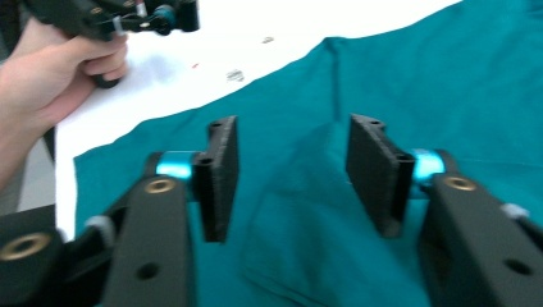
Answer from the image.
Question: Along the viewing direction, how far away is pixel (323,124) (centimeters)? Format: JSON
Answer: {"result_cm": 20.0}

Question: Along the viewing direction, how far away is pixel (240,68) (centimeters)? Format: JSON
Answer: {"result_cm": 26.9}

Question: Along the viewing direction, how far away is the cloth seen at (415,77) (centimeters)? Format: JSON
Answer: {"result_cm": 20.7}

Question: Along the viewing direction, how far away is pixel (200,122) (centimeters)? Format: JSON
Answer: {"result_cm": 22.7}

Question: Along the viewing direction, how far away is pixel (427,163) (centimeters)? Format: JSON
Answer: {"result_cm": 8.5}

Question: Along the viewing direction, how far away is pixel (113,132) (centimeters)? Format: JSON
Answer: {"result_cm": 24.2}

